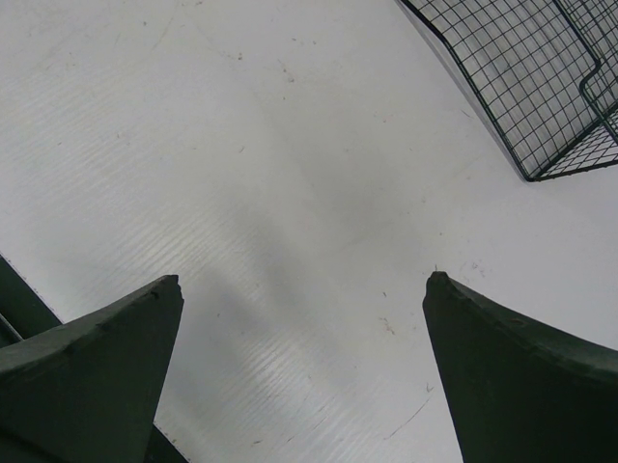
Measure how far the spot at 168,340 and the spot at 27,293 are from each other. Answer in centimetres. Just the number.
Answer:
18.9
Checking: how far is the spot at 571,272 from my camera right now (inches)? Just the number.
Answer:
14.7
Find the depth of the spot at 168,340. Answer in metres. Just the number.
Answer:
0.134
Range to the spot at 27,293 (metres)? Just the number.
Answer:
0.266
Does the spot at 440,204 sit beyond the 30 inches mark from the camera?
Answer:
No
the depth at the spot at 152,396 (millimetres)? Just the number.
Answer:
120
